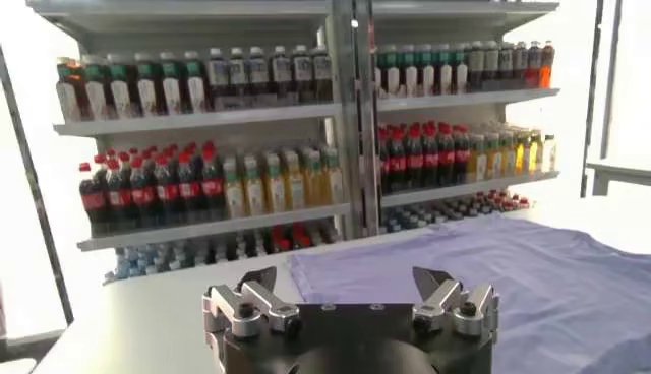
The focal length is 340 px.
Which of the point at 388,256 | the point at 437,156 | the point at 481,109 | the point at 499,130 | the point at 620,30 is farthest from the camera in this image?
the point at 620,30

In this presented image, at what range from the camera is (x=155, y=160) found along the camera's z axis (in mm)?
1123

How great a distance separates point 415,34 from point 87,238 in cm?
152.4

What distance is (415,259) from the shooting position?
0.595m

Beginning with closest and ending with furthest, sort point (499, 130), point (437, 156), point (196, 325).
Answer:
point (196, 325) < point (437, 156) < point (499, 130)

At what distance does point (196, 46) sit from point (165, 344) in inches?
48.41

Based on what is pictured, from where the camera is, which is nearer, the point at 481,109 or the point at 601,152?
the point at 481,109

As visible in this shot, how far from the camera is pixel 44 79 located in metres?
1.231

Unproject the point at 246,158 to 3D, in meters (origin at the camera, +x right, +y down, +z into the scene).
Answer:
(-0.280, -0.122, 1.190)

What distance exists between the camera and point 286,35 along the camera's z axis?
1336mm

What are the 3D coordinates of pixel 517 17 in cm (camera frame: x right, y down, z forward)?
(84.2, -76.7, 146.1)

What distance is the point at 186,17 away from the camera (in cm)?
108.2

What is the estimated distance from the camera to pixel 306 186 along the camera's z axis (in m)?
1.220

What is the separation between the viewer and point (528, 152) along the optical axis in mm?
1412

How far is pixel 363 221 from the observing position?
1.188 m

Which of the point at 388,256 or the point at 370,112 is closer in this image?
the point at 388,256

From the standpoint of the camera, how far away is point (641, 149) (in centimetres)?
217.5

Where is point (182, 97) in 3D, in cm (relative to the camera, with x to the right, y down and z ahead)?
(-46.6, -31.0, 108.8)

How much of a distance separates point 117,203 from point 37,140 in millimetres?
601

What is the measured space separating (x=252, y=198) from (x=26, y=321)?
1.431 meters

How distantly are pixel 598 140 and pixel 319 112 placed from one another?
7.228 ft

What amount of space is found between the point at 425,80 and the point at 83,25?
1.217m

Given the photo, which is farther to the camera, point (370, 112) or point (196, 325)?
point (370, 112)
